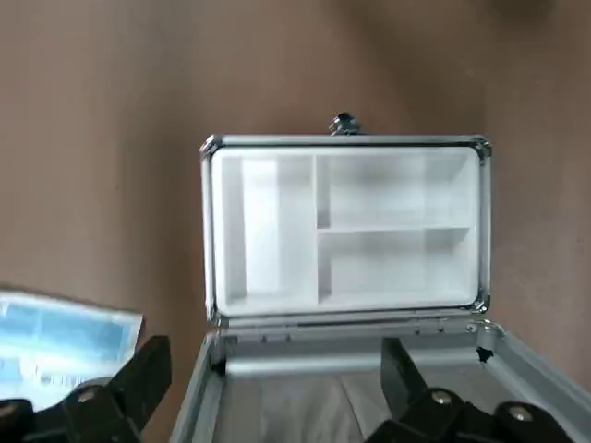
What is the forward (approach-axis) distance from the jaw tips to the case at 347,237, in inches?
7.6 inches

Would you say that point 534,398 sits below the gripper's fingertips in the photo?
yes

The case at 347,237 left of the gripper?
no

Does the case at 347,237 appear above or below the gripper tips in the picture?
above

